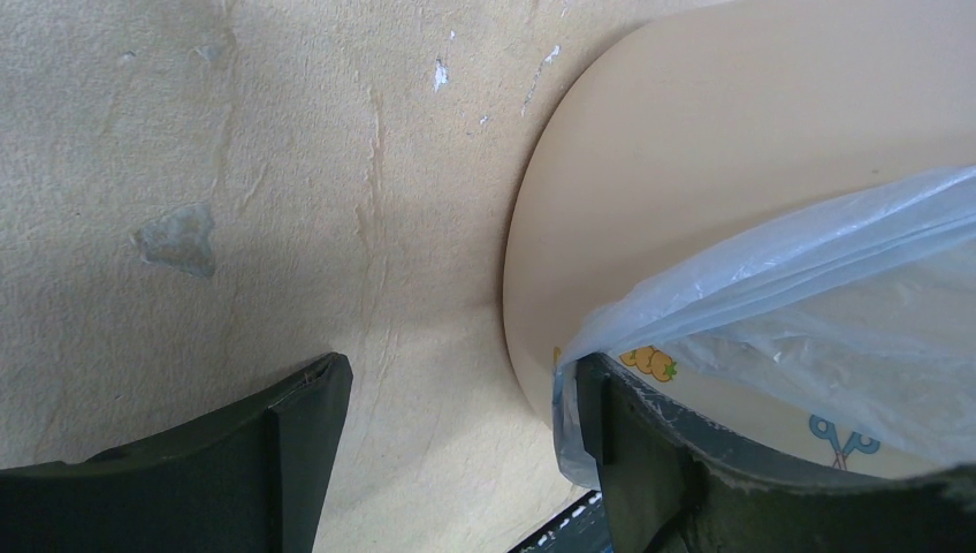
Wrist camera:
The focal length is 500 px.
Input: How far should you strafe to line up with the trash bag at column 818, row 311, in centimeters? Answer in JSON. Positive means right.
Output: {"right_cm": 8.6}
